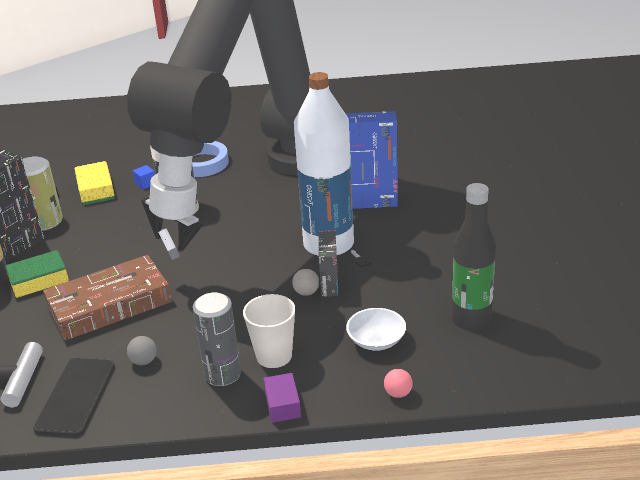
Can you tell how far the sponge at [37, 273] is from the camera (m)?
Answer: Depth: 1.52 m.
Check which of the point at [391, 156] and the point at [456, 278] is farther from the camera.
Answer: the point at [391, 156]
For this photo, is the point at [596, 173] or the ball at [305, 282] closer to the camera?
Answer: Looks like the ball at [305, 282].
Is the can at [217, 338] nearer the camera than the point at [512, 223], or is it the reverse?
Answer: The can at [217, 338] sits closer.
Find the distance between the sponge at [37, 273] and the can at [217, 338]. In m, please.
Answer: Around 0.42 m.
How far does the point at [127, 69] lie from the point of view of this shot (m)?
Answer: Close to 3.97 m.
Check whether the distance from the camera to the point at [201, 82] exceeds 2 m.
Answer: No
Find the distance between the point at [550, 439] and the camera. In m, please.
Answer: Its depth is about 0.89 m.
